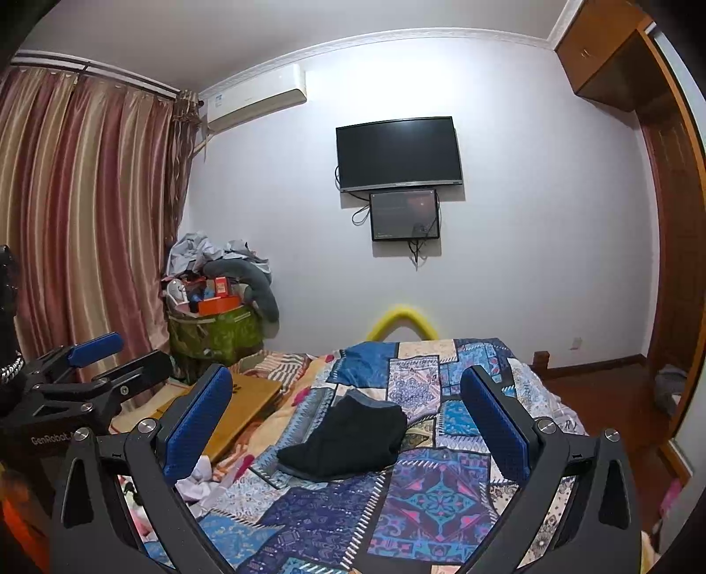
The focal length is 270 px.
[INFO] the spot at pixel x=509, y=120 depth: 1.27 m.
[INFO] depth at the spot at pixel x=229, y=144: 1.83 m.
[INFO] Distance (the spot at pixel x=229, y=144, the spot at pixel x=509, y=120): 2.08 m.
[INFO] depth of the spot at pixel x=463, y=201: 1.48 m.
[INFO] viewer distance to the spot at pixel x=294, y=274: 1.87 m.
